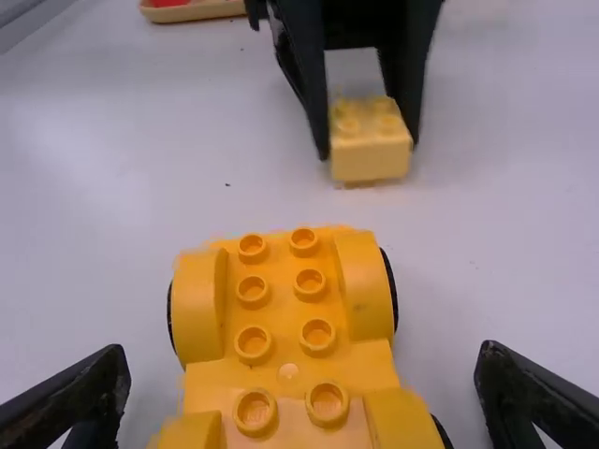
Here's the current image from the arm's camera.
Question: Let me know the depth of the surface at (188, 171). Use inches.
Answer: 7.3 in.

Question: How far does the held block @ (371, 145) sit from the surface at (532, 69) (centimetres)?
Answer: 15.9 cm.

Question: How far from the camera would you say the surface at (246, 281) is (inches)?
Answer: 4.2 in.

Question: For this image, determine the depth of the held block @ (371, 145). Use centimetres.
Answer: 14.9 cm.

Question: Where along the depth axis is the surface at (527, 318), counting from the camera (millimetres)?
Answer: 115 mm.

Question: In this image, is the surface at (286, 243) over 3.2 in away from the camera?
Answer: Yes.

